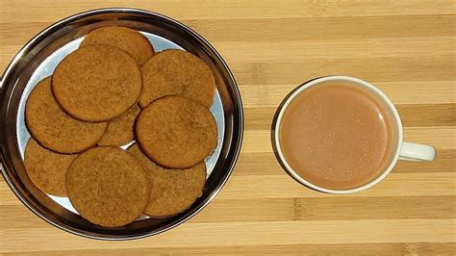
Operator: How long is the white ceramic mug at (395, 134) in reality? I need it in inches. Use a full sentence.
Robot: Along its longest axis, the white ceramic mug at (395, 134) measures 4.4 in.
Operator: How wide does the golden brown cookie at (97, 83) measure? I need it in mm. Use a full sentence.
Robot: Side to side, the width of the golden brown cookie at (97, 83) is about 63 mm.
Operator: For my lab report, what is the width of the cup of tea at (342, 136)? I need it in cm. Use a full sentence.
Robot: The physical width of the cup of tea at (342, 136) comes out to 8.2 cm.
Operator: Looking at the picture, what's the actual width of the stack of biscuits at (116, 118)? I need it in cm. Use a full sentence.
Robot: The breadth of the stack of biscuits at (116, 118) is about 14.6 cm.
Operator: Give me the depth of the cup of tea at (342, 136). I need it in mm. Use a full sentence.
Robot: The camera sees the cup of tea at (342, 136) at a depth of 644 mm.
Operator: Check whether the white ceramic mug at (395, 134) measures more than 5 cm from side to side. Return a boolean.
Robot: True
